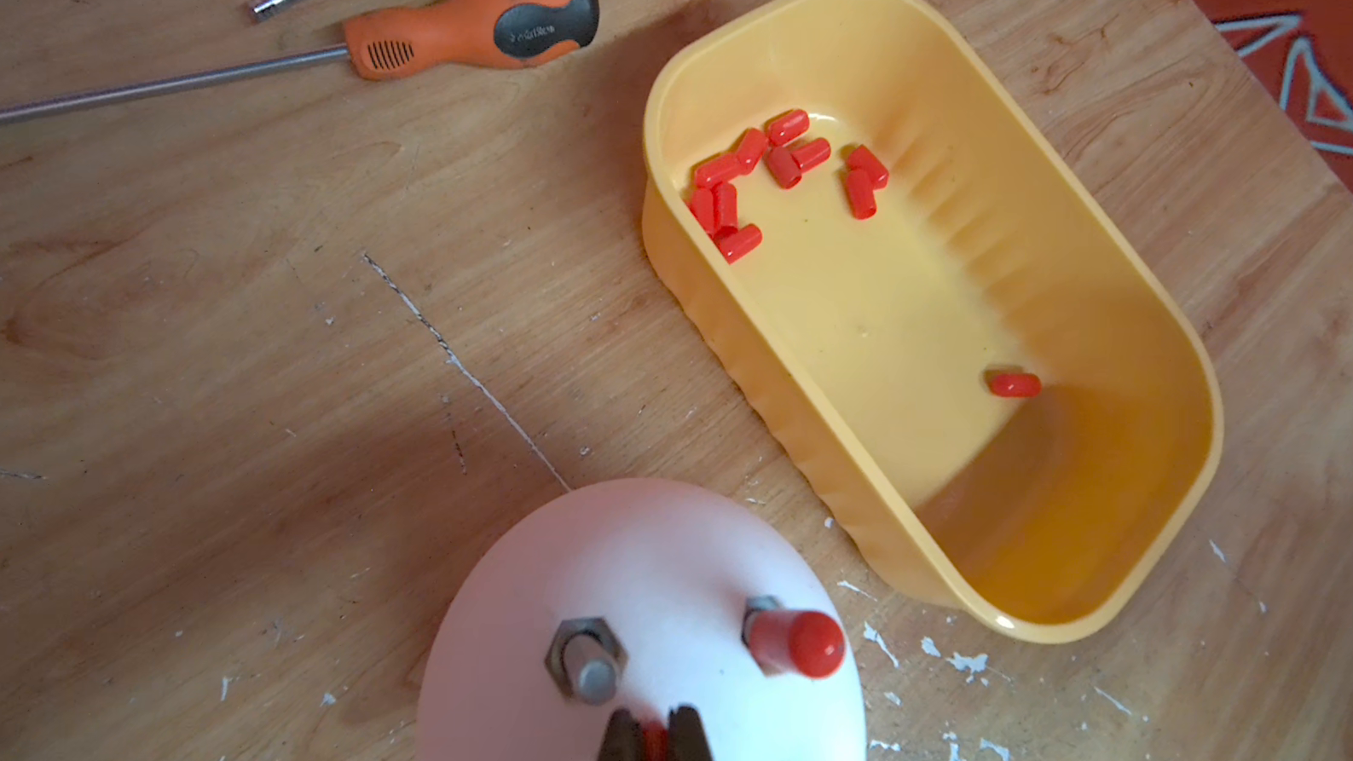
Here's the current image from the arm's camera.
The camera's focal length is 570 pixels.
Not the length, the width: how wide is the yellow tray?
0.170 m.
Tell me the actual length of the yellow tray.
0.247 m.
Which is closest to the camera between the loose sleeves and the yellow tray?
The yellow tray.
How distant is the loose sleeves near (786, 154) from the orange-handled screwdriver near (471, 26)?
0.153 m.
Which one is more in the foreground, the bare screw or the orange-handled screwdriver?
The bare screw.
